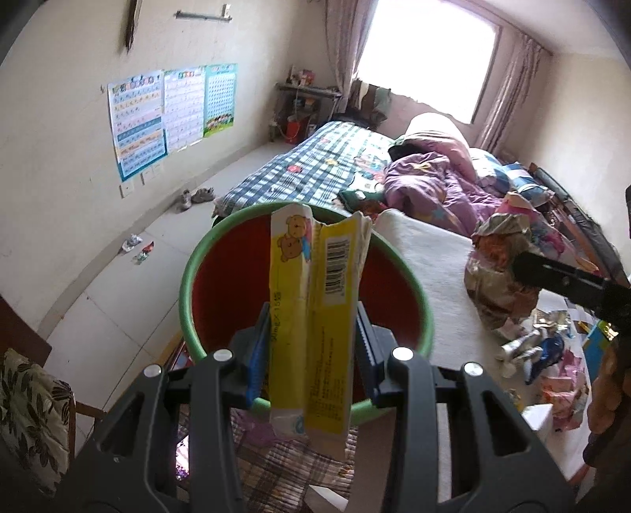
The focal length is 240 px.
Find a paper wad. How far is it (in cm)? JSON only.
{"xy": [496, 272], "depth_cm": 27.5}
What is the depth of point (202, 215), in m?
1.518
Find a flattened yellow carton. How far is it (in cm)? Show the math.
Pixel: (320, 315)
Edge pixels: (307, 332), (354, 337)
Apparent size = √((354 − 307)² + (337 − 332)²) = 47 px
Real size ≈ 2.0 cm
Distance = focal length × real size / apparent size = 240 × 2.0 / 47 = 10.2 cm
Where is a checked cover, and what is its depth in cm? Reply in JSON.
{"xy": [312, 165], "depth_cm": 124.8}
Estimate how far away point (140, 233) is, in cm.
129.3
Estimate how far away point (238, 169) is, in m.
2.041
